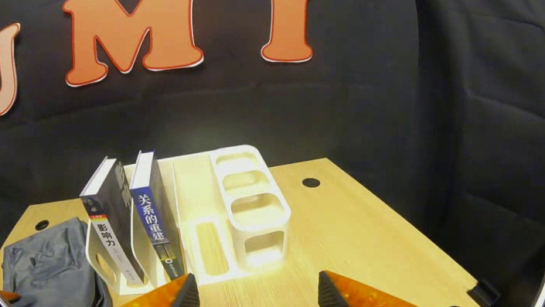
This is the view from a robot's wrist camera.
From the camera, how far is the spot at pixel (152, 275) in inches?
The spot at pixel (152, 275) sits about 13.9 inches away.
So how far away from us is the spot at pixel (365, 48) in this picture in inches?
The camera is 26.3 inches from the spot at pixel (365, 48).
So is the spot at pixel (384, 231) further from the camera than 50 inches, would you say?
nope
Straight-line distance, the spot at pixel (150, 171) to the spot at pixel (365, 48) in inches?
Just about 27.8 inches.
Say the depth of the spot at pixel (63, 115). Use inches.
The depth is 18.7 inches.
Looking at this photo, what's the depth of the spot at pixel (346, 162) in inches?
That's 34.6 inches.
